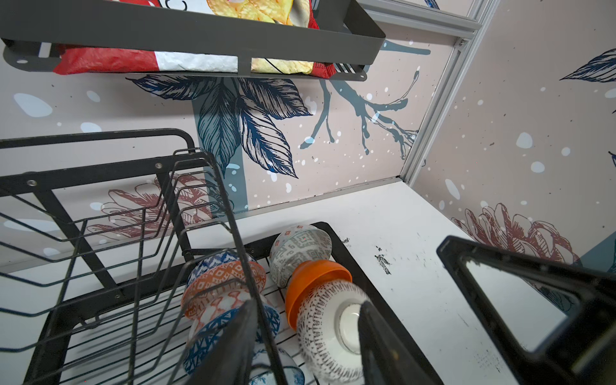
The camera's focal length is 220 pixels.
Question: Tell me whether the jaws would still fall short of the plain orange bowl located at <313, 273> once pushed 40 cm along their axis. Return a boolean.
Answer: False

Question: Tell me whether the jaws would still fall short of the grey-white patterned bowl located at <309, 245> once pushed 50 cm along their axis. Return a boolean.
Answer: False

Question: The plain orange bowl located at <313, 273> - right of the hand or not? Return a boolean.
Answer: True

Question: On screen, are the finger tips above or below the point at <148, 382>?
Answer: Above

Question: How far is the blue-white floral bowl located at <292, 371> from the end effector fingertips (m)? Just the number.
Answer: 0.034

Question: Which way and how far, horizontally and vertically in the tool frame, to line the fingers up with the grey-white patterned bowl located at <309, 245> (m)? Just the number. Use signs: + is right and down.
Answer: 0.007, 0.161

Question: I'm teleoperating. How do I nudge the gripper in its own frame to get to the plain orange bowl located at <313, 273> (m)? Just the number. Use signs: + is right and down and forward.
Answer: 0.012, 0.150, 0.161

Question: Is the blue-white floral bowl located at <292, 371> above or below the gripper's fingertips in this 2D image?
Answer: Below

